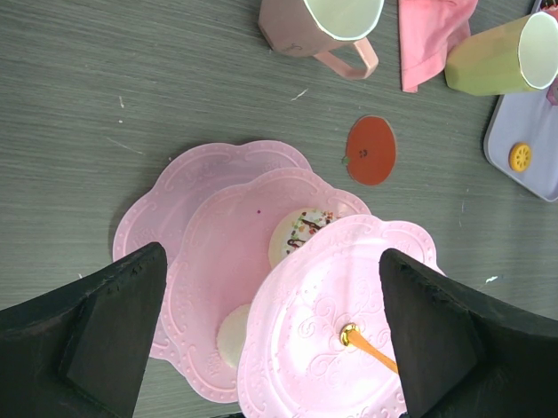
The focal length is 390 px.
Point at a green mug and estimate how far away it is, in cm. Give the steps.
Pixel: (506, 60)
Edge pixels: (494, 28), (517, 92)
Span in the image = √((517 − 494)² + (92 − 28)²) = 68 px
Actual span ≈ 7.8 cm
Distance from the camera = focal length × actual span ÷ span in the image = 390 × 7.8 ÷ 68 = 44.7 cm
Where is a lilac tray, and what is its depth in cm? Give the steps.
Pixel: (530, 121)
Edge pixels: (517, 182), (547, 100)
Span in the image = √((547 − 517)² + (182 − 100)²) = 87 px
Actual span ≈ 14.4 cm
Distance from the camera = focal length × actual span ÷ span in the image = 390 × 14.4 ÷ 87 = 64.6 cm
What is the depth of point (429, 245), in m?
0.242
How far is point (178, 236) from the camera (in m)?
0.385
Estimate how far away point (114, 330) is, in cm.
10.1
